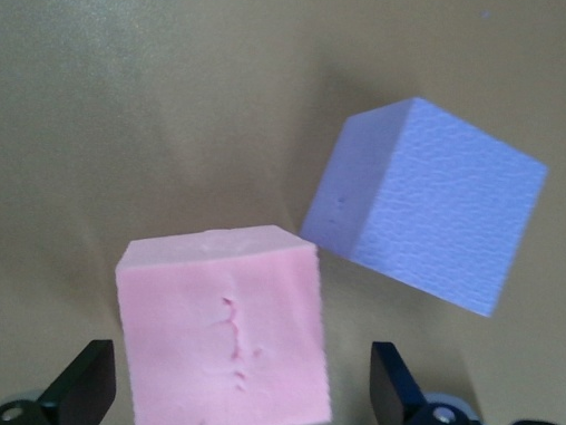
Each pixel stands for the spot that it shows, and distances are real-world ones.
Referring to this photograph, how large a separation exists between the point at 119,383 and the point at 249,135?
0.122 m

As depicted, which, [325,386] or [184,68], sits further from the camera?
[184,68]

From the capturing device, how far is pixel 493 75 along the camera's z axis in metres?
0.220

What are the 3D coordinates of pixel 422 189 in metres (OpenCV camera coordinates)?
(0.047, -0.008, 0.148)

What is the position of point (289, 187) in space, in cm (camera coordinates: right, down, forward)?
(0.3, -1.1, 19.8)

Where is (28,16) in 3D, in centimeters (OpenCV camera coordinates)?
(-10.1, -7.8, 16.6)

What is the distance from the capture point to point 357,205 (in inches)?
6.12

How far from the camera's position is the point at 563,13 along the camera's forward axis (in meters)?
0.228

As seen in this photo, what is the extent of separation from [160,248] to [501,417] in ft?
0.675

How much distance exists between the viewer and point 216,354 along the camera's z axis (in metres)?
0.135

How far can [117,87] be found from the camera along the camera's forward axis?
0.176 m

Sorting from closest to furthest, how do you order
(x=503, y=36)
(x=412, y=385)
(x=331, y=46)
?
(x=412, y=385) → (x=331, y=46) → (x=503, y=36)

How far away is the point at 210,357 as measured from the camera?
134 millimetres

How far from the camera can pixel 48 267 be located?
17.5 cm

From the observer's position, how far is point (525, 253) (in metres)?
0.233

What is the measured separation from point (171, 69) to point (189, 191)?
52mm

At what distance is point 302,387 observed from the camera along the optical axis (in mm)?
143

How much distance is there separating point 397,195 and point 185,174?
91 millimetres

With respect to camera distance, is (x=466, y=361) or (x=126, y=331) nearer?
(x=126, y=331)

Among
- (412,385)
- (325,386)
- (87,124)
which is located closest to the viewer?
(412,385)

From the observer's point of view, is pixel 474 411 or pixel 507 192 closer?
pixel 507 192

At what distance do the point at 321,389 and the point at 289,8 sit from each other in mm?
158

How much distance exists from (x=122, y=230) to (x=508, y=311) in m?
0.200
